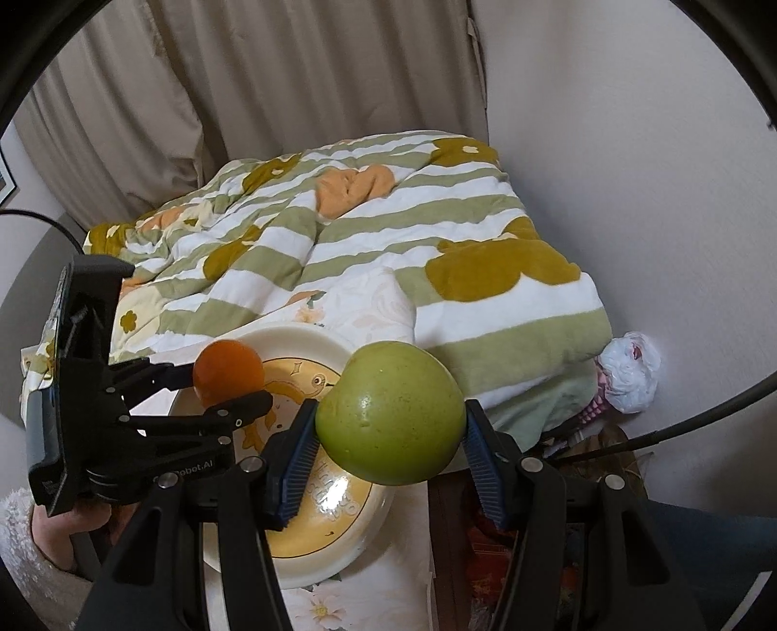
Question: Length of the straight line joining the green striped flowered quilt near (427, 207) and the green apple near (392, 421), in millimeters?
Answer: 625 mm

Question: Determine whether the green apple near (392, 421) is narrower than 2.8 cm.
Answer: No.

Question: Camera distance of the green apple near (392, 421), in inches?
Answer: Approximately 3.5 in.

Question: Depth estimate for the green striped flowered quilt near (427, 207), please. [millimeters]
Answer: Roughly 627 mm from the viewpoint.

